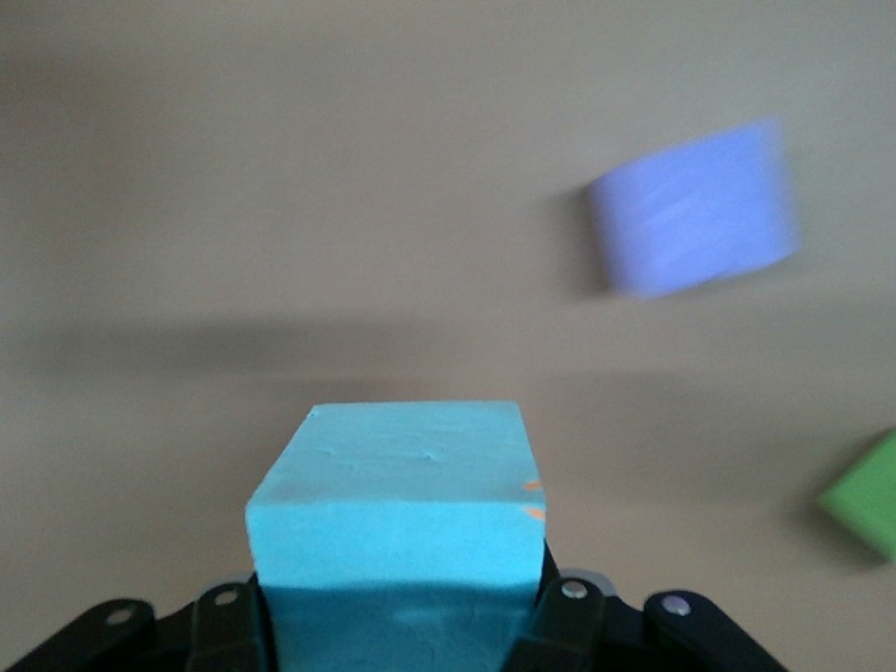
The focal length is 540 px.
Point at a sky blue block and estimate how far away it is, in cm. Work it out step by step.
Location: (695, 213)
Edges: (679, 145), (715, 279)
Size in pixels = √((715 - 679)² + (279 - 145)²) = 139 px
True size ≈ 5.9 cm
Distance from the camera = focal length × true size / size in pixels = 540 × 5.9 / 139 = 22.9 cm
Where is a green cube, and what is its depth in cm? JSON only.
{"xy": [860, 500], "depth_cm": 28.5}
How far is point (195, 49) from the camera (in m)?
0.29
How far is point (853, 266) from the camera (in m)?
0.28
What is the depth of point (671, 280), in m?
0.23
